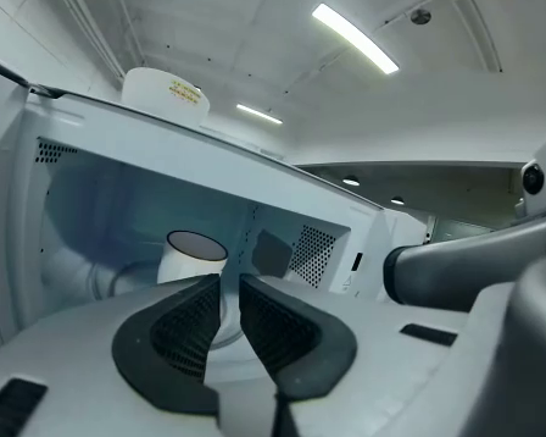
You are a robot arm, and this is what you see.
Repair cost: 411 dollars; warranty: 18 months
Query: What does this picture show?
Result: A robot gripper with dark fingertips faces an open white microwave that has a white cup with a dark rim inside.
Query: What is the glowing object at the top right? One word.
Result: Light
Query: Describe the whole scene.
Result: A gripper with two dark, textured fingertips points into an open white microwave holding a white cup with a dark rim. Another white, rounded container with yellowish writing sits on top of the microwave. Bright strip lights hang on the ceiling, and part of a grey and white robot arm is visible on the right.
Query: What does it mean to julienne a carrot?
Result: Cut it into thin strips
Query: which is nearer, the cup at <187, 259> or the surface at <216, 32>
Result: The cup at <187, 259>
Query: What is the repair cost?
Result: 411 dollars
Query: How far off is the surface at <167, 156> from whoever took this picture? A rough figure will do.
Result: 0.10 meters
